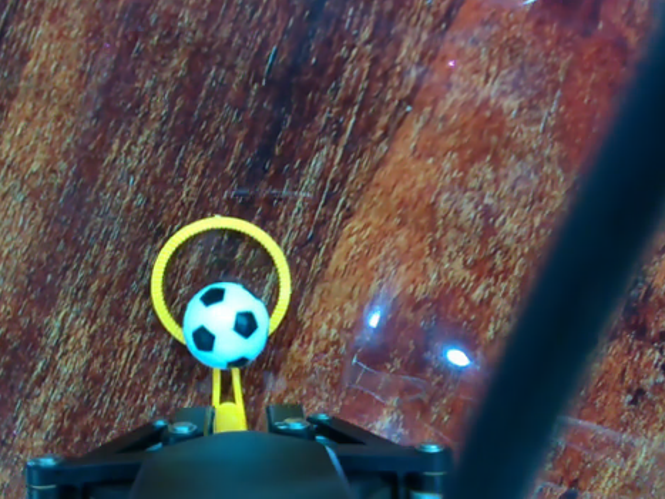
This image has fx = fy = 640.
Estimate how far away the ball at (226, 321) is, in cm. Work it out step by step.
True size ≈ 3.3 cm
Endpoints: (226, 283), (226, 368)
Apparent size = 368 - 283 = 85 px
Distance from the camera = focal length × true size / apparent size = 640 × 3.3 / 85 = 24.8 cm
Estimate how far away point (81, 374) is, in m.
0.282
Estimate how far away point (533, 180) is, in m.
0.279
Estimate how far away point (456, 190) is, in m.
0.279
